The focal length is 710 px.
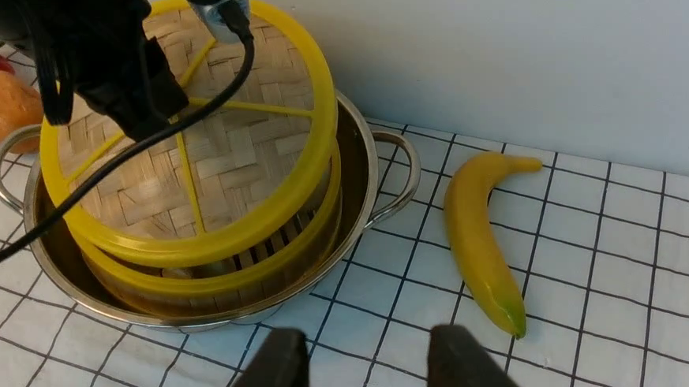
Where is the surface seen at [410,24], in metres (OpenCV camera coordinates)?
(0.056, -0.145, 0.616)

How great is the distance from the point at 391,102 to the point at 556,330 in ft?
0.867

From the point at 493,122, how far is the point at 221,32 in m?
0.338

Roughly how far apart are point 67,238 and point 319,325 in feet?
0.676

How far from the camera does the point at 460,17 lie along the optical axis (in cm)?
59.6

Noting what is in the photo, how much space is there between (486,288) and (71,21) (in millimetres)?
351

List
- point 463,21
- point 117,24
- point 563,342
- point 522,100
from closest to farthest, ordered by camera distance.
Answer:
point 117,24, point 563,342, point 463,21, point 522,100

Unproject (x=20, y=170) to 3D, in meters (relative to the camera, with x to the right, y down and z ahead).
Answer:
(-0.303, -0.021, 0.674)

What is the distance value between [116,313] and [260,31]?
0.232 meters

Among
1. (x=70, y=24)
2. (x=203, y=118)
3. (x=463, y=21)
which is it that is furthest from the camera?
(x=463, y=21)

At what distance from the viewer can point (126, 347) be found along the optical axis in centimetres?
56.0

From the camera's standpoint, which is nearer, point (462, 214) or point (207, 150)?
point (207, 150)

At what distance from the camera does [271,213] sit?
458 mm

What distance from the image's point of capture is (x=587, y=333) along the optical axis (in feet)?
1.826

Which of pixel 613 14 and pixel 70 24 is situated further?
pixel 613 14

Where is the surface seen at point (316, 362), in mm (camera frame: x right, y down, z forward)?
(-22, 129, 547)

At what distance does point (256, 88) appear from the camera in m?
0.515

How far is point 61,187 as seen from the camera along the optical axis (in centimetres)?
47.6

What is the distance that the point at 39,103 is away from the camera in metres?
0.685

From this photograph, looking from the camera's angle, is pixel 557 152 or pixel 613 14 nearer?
pixel 613 14

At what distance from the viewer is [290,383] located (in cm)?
9.5

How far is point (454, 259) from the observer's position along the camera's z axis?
601mm

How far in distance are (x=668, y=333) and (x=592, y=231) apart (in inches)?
4.10
